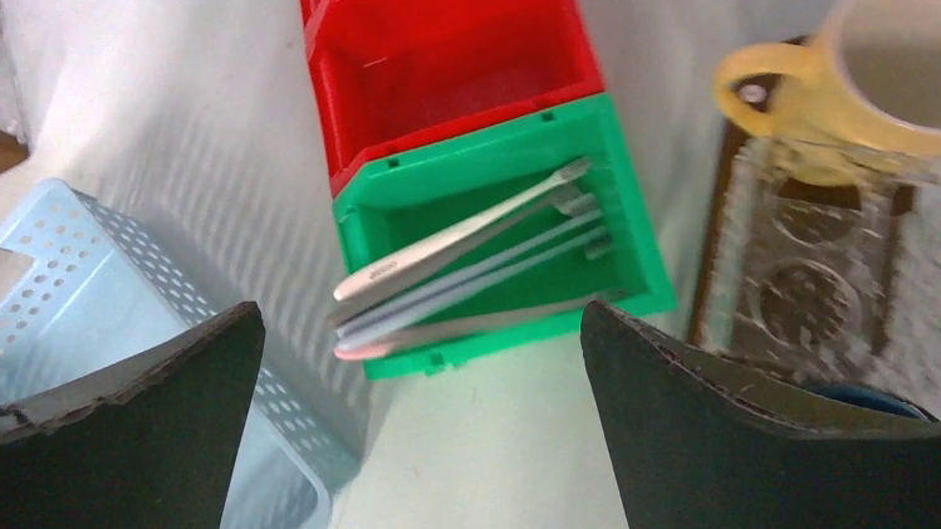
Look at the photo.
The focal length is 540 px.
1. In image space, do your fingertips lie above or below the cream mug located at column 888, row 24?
below
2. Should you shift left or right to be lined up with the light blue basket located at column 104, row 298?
left
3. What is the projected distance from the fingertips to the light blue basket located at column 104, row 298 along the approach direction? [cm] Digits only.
16
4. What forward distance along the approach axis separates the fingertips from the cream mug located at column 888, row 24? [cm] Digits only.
14
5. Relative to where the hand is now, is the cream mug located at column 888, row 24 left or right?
right
